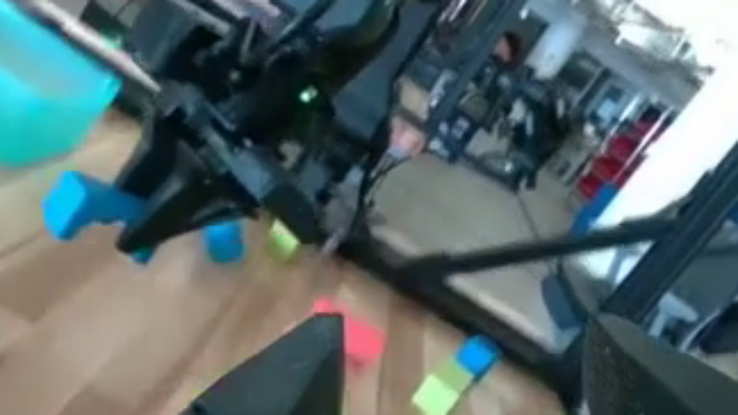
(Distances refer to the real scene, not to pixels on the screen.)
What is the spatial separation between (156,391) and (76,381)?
4.7cm

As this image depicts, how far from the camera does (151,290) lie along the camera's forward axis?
525 millimetres

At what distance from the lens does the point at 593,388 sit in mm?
100

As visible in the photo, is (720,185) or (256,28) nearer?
(256,28)

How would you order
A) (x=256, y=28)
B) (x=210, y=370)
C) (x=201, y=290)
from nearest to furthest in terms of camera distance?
(x=256, y=28) → (x=210, y=370) → (x=201, y=290)

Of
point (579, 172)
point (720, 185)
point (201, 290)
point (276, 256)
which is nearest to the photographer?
point (201, 290)

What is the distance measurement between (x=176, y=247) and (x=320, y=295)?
0.145 m

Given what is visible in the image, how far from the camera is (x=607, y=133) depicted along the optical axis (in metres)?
4.156

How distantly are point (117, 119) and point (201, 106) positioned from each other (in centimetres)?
38.5

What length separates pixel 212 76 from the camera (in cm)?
40.9

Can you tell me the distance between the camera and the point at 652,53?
13.533 ft

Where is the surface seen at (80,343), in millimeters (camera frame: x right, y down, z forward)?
(-166, 79, 435)

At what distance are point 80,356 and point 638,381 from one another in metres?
0.396

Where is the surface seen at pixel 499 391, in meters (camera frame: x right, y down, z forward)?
(0.133, 0.185, 0.733)

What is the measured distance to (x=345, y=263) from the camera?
2.593 ft

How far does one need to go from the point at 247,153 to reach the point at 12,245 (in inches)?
6.97

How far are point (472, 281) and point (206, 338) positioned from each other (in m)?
0.465

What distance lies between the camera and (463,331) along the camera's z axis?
0.817 metres

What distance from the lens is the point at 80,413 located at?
386 mm

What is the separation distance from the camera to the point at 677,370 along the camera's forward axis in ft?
0.276

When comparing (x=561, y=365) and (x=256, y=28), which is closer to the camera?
(x=256, y=28)

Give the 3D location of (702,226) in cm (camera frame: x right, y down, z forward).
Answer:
(35.2, 2.0, 75.7)
